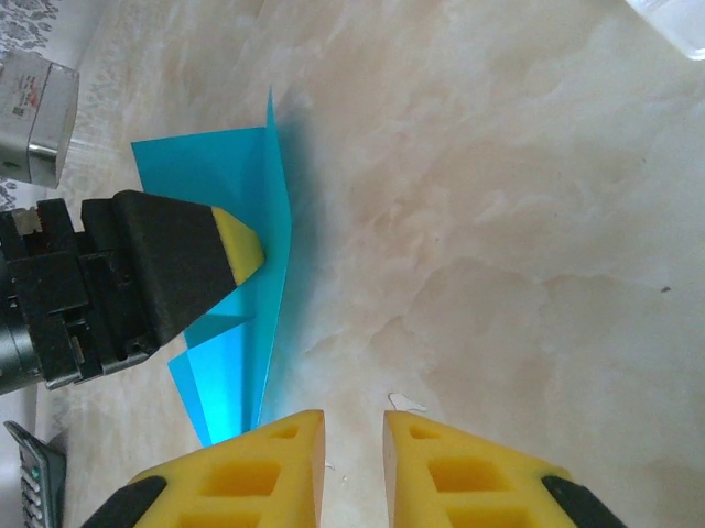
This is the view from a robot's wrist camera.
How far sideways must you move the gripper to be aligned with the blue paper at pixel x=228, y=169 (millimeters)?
59 left
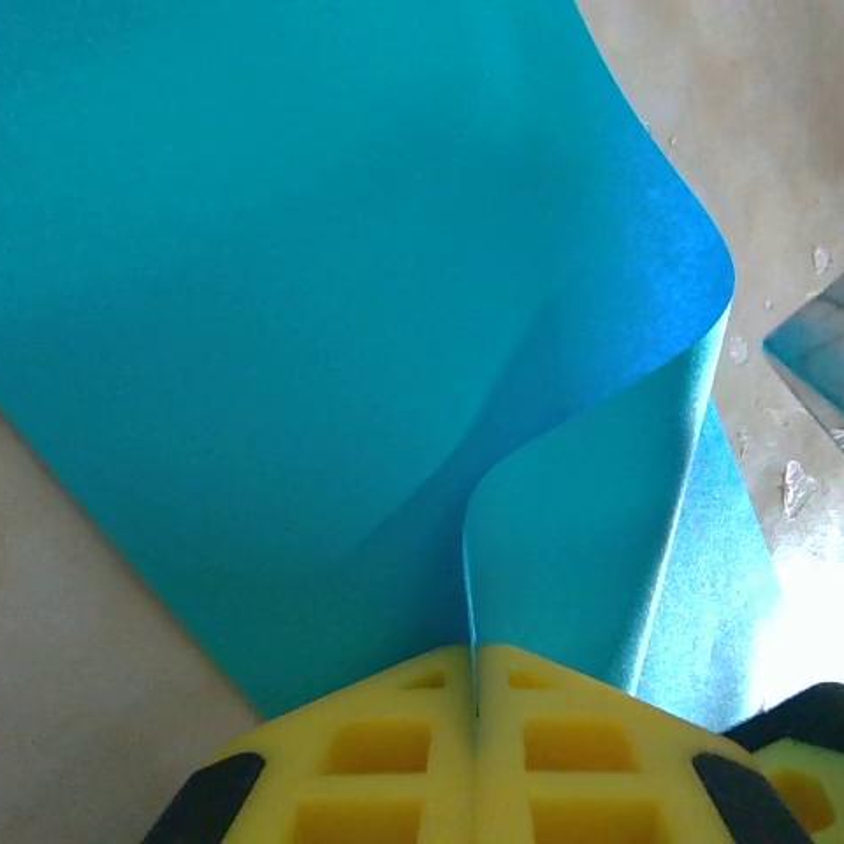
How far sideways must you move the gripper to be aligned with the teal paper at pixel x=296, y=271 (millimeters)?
20 left
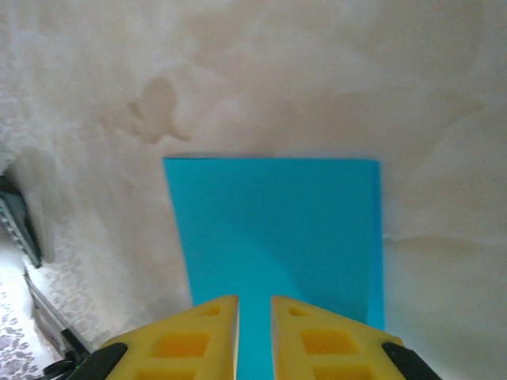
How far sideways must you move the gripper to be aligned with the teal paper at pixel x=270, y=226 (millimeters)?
5 right
